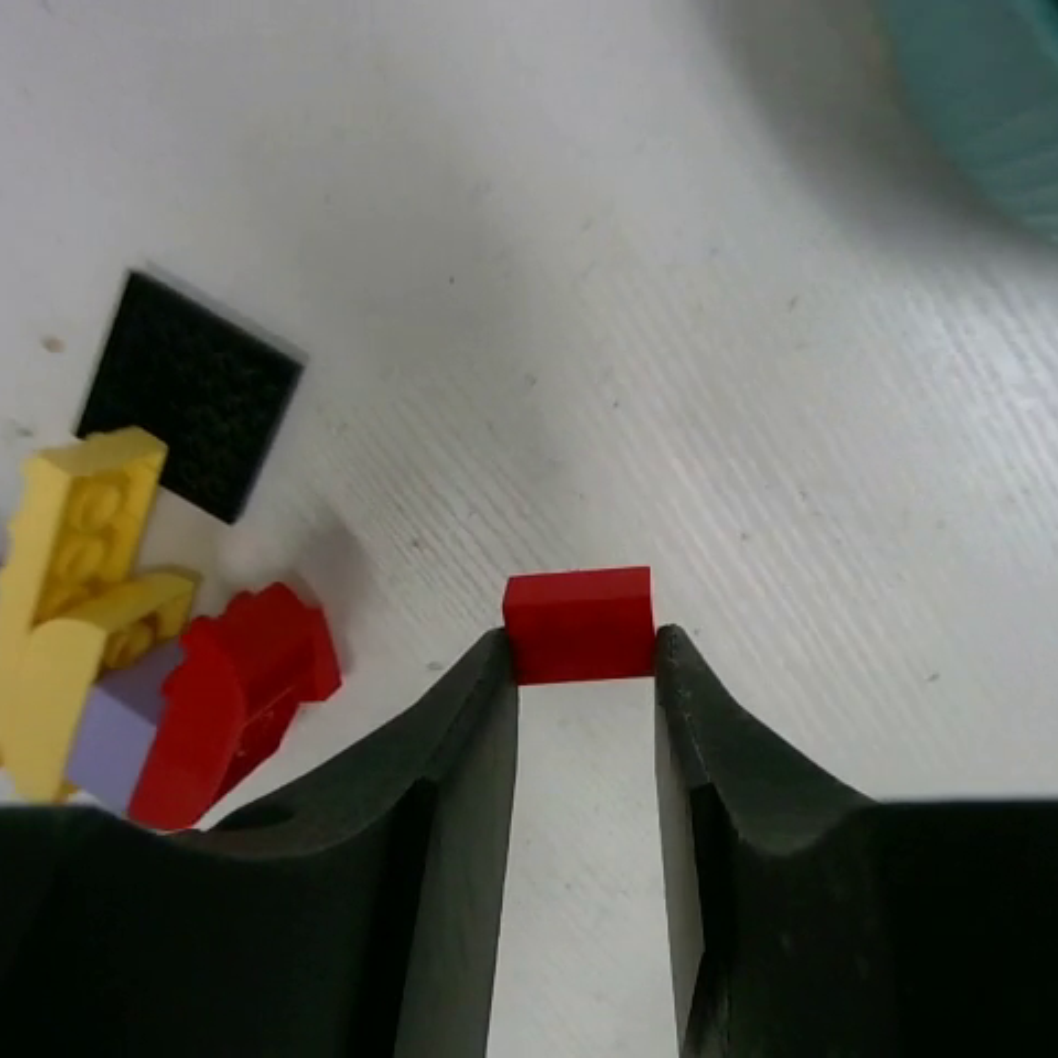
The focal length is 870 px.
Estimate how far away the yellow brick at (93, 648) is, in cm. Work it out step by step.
Physical size ≈ 5.9 cm
Edge pixels: (9, 770), (146, 573)
Apparent size = √((146 - 9)² + (770 - 573)²) = 240 px
Distance = focal length × physical size / apparent size = 870 × 5.9 / 240 = 21.4 cm
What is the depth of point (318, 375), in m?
0.216
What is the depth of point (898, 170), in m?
0.186
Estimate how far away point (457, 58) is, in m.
0.190
